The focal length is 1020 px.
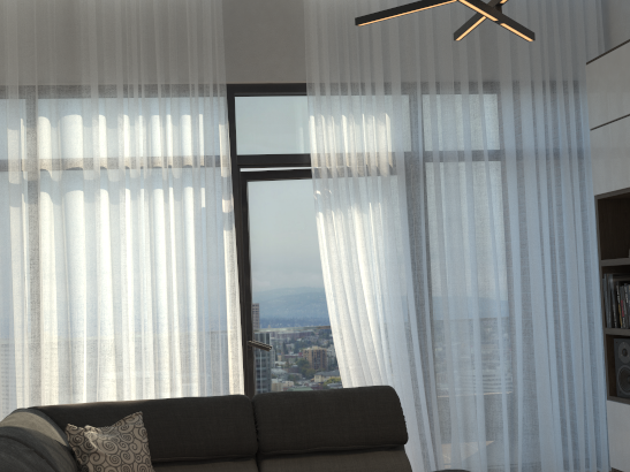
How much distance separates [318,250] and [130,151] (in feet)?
4.44

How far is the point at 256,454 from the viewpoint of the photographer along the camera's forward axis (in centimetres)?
438

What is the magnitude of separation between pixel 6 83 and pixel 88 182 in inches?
28.7

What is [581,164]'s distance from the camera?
647 cm

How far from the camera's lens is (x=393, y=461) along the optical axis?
14.2 ft

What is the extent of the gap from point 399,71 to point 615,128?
1.32 m

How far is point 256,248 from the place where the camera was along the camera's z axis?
6.47 meters

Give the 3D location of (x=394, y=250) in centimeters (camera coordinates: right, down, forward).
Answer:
(47, 9, 607)

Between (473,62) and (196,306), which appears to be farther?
(473,62)

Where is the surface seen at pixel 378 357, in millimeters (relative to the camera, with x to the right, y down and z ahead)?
(369, 707, 5955)

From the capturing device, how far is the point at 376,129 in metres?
6.19

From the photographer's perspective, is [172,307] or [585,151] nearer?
[172,307]

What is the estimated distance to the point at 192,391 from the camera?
6.03 metres

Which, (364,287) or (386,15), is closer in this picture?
(386,15)

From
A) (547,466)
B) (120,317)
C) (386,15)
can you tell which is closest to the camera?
(386,15)

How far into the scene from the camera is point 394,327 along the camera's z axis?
6.09 meters

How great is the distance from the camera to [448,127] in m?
6.21

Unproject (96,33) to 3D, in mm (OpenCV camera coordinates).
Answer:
(-1277, -1180, 5946)

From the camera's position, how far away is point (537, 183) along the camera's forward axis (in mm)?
6369

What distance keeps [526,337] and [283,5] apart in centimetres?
255

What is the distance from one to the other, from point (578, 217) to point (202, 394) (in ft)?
8.33

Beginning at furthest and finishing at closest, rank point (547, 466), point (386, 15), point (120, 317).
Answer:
point (547, 466), point (120, 317), point (386, 15)

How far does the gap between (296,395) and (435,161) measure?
2.21 m
